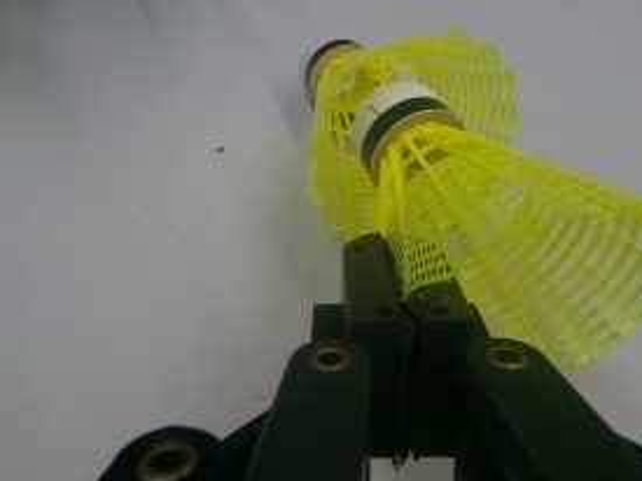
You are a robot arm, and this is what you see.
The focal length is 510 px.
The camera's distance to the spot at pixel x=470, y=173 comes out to 9.2 cm.
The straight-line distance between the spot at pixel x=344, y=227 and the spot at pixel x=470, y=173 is 6.1 cm.
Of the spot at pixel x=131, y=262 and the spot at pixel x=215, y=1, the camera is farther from the spot at pixel x=215, y=1.
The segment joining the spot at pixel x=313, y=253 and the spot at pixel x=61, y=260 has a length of 7.4 cm.
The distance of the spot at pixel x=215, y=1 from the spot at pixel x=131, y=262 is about 14.3 cm.
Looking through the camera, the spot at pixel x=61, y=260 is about 15.1 cm away.
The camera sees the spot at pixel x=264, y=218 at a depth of 16.5 cm.
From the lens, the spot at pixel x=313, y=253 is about 15.8 cm away.
